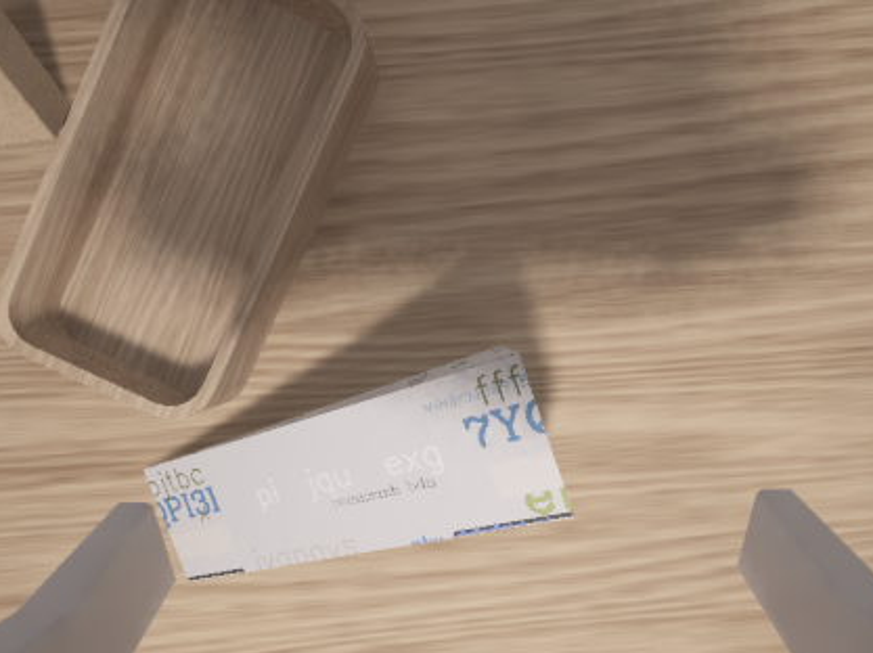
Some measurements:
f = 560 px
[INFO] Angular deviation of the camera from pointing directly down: 2 deg
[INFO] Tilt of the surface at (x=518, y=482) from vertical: 67 deg
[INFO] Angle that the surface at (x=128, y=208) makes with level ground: 0 deg
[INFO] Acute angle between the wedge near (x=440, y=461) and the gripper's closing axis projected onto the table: 18 deg
